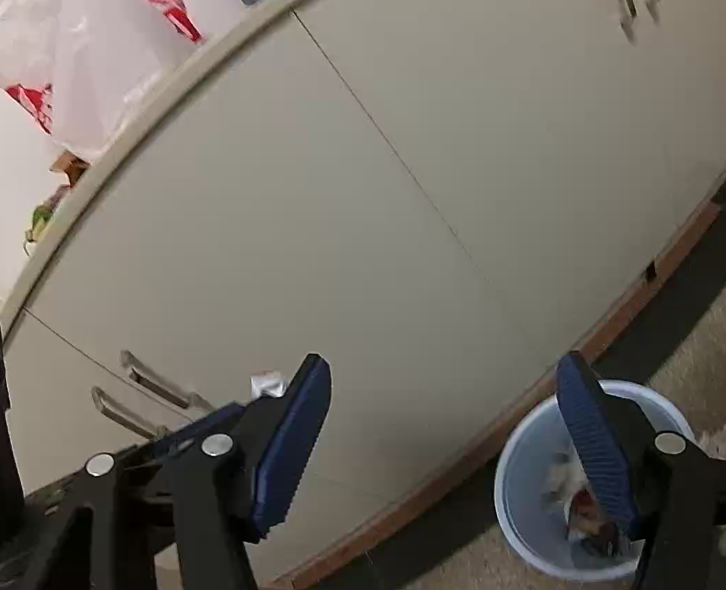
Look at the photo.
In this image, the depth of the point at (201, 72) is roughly 29.4 centimeters.
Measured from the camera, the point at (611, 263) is 62.4 centimeters away.
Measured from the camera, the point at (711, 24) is 42.3 centimeters away.
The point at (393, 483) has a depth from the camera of 72.2 centimeters.
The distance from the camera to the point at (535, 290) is 58.0 centimeters.
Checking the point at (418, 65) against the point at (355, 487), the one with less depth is the point at (418, 65).
